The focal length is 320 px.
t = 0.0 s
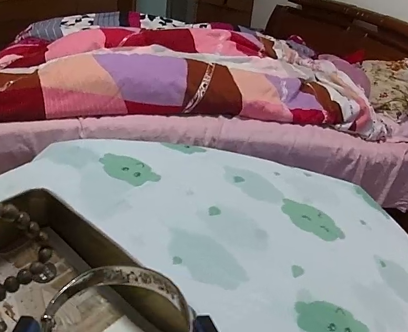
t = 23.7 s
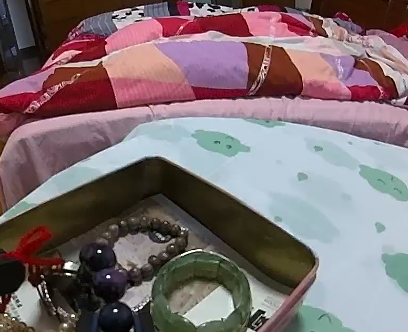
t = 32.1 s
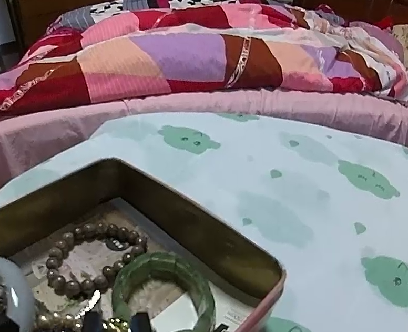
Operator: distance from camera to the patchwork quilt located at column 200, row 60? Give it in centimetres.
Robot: approx. 85.1cm
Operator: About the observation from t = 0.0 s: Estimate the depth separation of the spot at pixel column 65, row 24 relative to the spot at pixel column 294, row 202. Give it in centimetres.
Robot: approx. 126.9cm
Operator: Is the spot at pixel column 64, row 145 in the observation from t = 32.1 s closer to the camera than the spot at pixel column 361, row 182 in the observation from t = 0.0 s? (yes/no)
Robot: yes
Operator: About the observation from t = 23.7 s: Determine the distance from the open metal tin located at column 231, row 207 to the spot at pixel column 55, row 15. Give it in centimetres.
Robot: approx. 320.4cm
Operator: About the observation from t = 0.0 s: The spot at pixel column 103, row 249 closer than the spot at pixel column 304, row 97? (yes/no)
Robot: yes
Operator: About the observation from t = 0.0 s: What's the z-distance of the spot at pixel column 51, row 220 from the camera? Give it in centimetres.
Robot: approx. 20.8cm
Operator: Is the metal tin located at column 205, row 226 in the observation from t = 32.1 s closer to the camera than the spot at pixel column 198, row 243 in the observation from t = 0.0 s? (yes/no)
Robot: yes
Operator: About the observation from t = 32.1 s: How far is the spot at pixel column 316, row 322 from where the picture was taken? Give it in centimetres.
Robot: approx. 17.3cm
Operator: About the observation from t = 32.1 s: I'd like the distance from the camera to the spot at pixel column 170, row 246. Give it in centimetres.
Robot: approx. 20.8cm
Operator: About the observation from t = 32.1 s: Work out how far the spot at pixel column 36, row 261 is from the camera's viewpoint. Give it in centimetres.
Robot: approx. 18.3cm
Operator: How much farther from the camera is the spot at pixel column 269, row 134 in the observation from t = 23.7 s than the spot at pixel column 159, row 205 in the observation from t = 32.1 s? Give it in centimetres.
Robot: 16.5cm
